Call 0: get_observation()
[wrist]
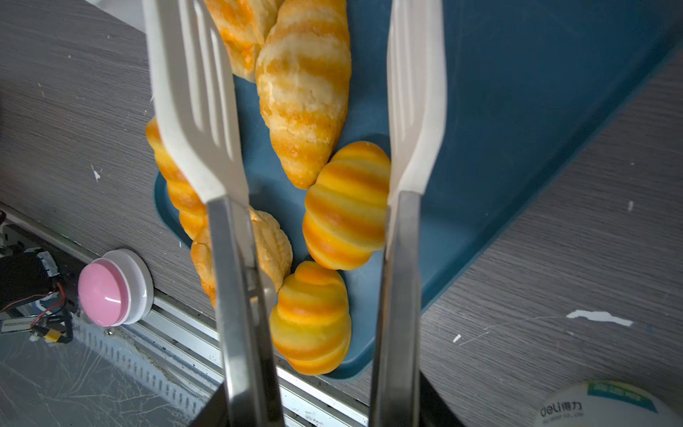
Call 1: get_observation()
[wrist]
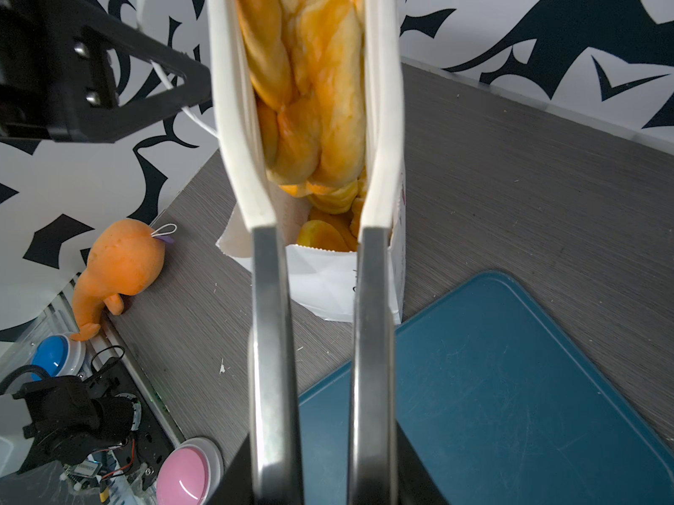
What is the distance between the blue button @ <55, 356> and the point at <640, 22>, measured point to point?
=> Somewhere around 92.4 centimetres.
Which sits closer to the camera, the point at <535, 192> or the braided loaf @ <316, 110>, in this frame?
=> The nearer one is the braided loaf @ <316, 110>.
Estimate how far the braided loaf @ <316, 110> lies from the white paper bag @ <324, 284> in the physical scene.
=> That's roughly 14.0 centimetres.
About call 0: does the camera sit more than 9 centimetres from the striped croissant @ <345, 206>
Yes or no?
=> yes
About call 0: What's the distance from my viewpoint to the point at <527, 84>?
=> Maybe 15.1 centimetres.
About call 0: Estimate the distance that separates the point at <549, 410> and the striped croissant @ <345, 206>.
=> approx 20.5 centimetres
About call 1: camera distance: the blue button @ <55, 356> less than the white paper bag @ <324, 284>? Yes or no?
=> no
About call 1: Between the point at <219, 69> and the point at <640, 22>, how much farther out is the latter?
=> Something like 26.4 centimetres.
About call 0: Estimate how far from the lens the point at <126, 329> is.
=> About 31.0 centimetres.
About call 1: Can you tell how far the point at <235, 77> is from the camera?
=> Looks like 7.6 centimetres.
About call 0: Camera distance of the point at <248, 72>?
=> 17.7 centimetres from the camera.
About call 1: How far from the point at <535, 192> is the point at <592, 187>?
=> I get 6.7 centimetres.
